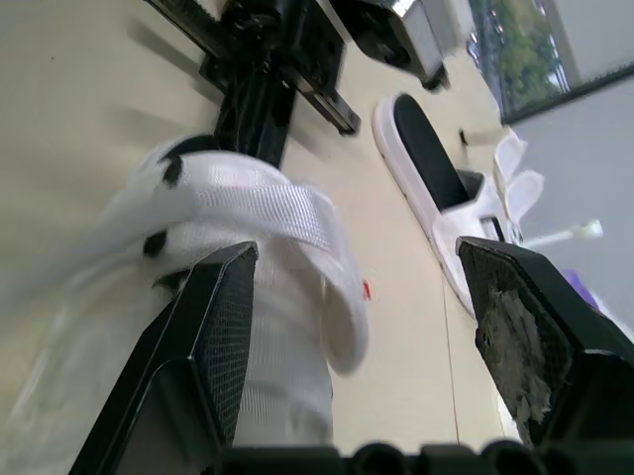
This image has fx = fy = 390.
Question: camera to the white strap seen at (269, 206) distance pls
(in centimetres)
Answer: About 10.6 cm.

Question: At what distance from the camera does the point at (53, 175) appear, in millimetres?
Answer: About 131 mm.

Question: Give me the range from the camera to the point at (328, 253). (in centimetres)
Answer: About 10.9 cm.

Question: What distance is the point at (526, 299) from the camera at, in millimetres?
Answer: About 68 mm.

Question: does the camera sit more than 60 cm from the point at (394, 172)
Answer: No.

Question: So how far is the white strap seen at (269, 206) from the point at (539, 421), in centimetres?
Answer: About 7.7 cm.

